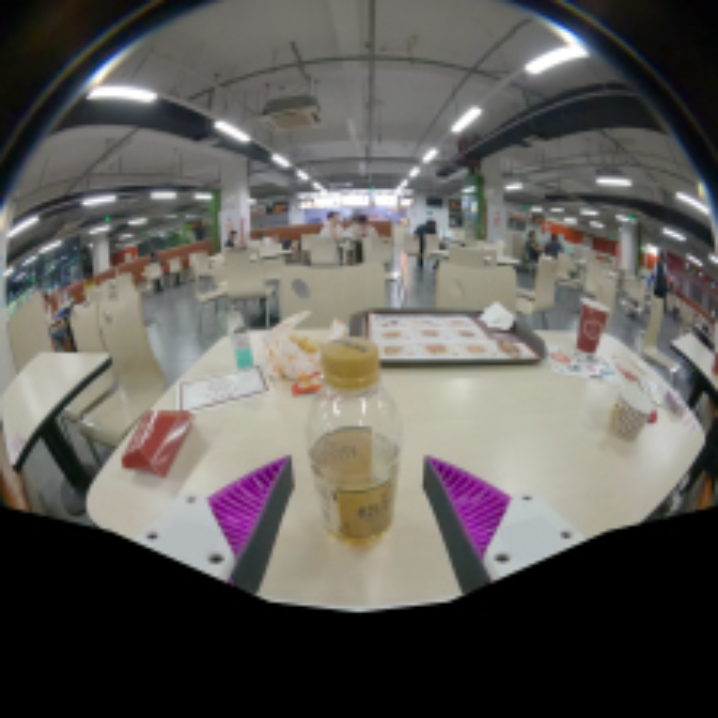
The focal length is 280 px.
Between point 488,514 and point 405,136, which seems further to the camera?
point 405,136

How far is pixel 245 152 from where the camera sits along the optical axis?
13.427 ft

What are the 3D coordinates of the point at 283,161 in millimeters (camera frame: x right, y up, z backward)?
(-1731, 4391, -4968)

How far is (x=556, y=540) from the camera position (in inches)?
2.20

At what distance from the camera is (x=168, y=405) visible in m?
0.385

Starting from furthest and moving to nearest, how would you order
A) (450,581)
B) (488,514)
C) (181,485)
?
(181,485) > (450,581) > (488,514)

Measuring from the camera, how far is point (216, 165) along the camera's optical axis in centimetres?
483.8

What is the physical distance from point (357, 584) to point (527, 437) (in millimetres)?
277

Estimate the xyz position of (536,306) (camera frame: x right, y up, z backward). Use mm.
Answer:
(1279, 373, -1718)

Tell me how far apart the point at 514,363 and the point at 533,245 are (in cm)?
674.0

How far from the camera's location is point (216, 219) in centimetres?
568.3

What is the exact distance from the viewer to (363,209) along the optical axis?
685.3 cm

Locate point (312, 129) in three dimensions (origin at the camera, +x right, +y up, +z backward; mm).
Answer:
(-995, 4693, -4243)

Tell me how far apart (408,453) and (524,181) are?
8.158 metres

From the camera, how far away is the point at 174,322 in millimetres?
3305

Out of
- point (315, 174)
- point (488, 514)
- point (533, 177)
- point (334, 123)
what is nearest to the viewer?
point (488, 514)

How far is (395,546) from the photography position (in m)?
0.202

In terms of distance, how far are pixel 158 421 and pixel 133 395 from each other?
0.880 meters

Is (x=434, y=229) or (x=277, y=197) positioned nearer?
(x=434, y=229)

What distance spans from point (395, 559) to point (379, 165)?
7.969 m

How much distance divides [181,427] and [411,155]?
7.932m

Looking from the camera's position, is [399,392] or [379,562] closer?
[379,562]

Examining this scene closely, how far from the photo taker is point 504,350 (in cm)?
53.1
